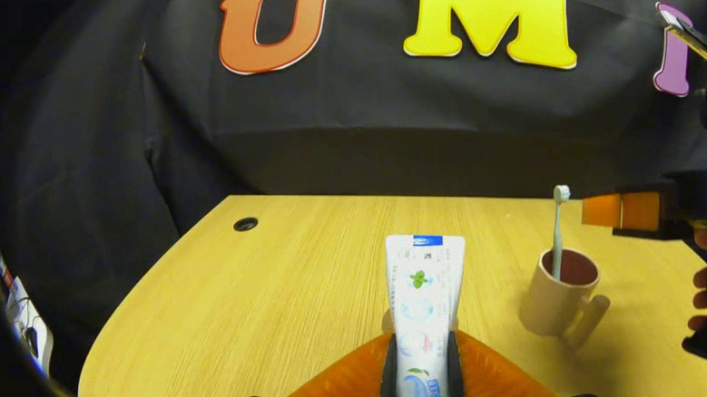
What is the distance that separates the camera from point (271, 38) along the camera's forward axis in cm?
51.9

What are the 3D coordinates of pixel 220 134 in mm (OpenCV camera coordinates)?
(-315, -169, 614)

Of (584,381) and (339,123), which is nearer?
(584,381)

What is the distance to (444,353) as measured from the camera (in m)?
0.113

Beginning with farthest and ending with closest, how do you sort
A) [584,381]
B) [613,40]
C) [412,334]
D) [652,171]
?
[652,171], [613,40], [584,381], [412,334]

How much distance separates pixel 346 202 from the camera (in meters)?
0.600

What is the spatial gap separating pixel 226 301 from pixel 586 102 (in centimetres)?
76.0

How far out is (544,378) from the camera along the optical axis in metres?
0.184

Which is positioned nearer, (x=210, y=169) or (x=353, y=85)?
(x=353, y=85)

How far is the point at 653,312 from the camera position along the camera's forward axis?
20.0cm

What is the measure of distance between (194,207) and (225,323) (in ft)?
1.691

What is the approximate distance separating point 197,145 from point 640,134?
1.053 m

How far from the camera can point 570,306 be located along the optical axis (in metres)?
0.202

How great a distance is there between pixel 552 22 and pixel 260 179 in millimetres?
730

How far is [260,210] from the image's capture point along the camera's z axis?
0.601 meters

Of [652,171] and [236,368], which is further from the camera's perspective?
[652,171]

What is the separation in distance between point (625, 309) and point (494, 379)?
33.5 centimetres

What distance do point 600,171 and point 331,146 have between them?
60.4cm

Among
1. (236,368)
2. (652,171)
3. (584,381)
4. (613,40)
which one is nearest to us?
(584,381)

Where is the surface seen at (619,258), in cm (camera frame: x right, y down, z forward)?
(42.8, 10.6, 31.7)

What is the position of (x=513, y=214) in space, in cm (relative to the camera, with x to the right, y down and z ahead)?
(30.4, 3.1, 49.5)

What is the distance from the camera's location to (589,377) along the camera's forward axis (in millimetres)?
163

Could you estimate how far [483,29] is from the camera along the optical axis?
430 mm
